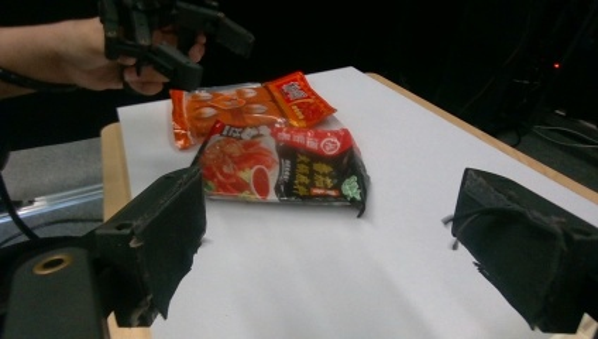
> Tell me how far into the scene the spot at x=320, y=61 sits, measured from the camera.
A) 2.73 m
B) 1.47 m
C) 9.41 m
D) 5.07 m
B
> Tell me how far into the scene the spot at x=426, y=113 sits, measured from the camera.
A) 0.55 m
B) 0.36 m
A
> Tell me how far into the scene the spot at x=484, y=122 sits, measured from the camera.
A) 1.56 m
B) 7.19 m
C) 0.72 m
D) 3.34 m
A
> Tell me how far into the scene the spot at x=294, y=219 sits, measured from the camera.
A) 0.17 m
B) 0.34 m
B
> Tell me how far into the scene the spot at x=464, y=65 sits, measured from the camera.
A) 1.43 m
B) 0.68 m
A
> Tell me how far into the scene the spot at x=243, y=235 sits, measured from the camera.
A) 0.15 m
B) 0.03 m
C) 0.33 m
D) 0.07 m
C
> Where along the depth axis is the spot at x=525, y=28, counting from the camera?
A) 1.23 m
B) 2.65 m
A
